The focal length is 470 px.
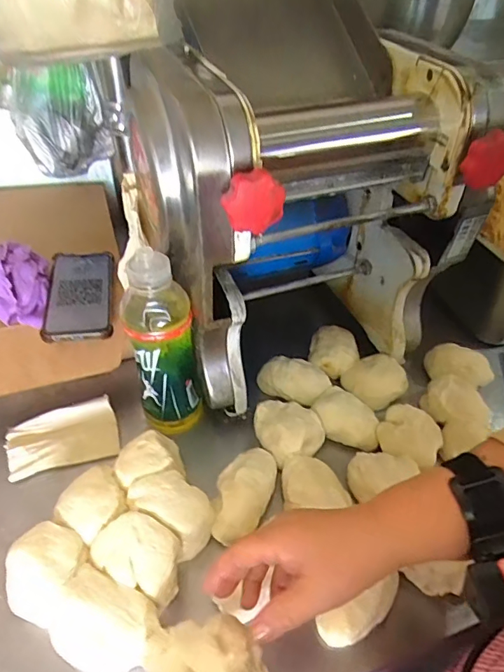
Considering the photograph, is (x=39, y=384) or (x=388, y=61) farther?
(x=39, y=384)

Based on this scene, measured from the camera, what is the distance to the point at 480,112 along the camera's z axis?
0.398 m

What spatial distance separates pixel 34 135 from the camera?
62.5 centimetres

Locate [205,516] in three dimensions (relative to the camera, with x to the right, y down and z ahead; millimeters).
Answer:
(-44, 169, 439)

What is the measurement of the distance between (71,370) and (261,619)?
354 millimetres

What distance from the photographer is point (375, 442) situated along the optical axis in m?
0.529

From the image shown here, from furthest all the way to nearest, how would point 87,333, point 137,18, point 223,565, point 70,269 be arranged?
point 70,269, point 87,333, point 137,18, point 223,565

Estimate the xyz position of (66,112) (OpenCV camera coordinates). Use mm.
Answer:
(-246, -296, 621)

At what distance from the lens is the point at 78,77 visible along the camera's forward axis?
614 millimetres

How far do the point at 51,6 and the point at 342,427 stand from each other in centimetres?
47.7

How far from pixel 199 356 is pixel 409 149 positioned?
0.294 m

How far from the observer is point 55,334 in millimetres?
531

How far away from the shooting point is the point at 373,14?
1.984 ft

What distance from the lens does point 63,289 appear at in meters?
0.589

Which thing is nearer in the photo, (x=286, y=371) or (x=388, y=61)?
(x=388, y=61)

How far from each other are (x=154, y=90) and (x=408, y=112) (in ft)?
0.730

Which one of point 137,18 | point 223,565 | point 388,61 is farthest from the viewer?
point 388,61

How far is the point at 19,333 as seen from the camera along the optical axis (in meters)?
0.550

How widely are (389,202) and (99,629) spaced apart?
1.677 ft

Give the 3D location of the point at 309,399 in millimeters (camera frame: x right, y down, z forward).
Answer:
(70, 78, 570)

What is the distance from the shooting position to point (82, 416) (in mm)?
544

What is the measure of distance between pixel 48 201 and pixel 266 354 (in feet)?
1.390

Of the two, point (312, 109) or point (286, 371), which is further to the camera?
point (286, 371)
